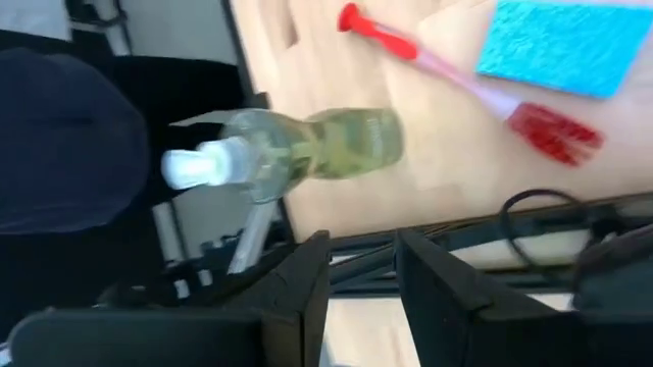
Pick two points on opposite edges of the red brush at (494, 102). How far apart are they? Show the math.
Actual span: about 25.9 cm
Edge pixels: (338, 21), (590, 152)
Span in the image = sqrt((590 - 338)^2 + (152 - 21)^2) = 284 px
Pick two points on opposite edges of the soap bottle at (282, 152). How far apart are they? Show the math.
Actual span: about 5.2 cm
Edge pixels: (282, 114), (283, 194)
Span in the image = sqrt((283 - 282)^2 + (194 - 114)^2) = 80 px
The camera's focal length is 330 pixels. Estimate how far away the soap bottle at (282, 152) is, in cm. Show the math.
Depth = focal length * actual span / span in the image = 330 * 5.2 / 80 = 21.4 cm
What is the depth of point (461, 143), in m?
0.324
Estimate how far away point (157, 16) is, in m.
1.848
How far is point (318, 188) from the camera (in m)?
0.433
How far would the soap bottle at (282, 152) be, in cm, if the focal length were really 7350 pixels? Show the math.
Depth = focal length * actual span / span in the image = 7350 * 5.2 / 80 = 477.8 cm
